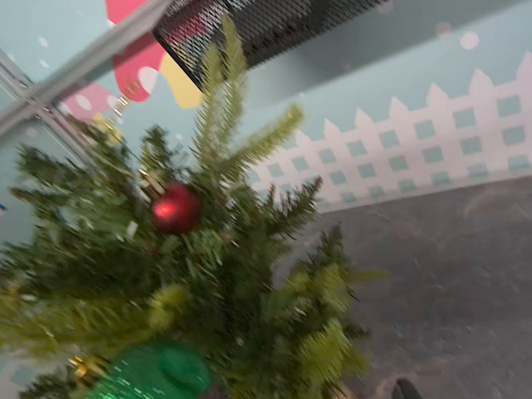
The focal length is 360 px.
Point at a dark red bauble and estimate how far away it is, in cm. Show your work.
Pixel: (177, 205)
Edges: (159, 229), (195, 193)
Size in pixels = √((195 - 159)² + (229 - 193)²) = 51 px
Actual size ≈ 2.6 cm
Distance = focal length · actual size / size in pixels = 360 · 2.6 / 51 = 18.4 cm
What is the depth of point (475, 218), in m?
0.53
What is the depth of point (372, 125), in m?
0.60
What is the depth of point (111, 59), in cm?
66.3
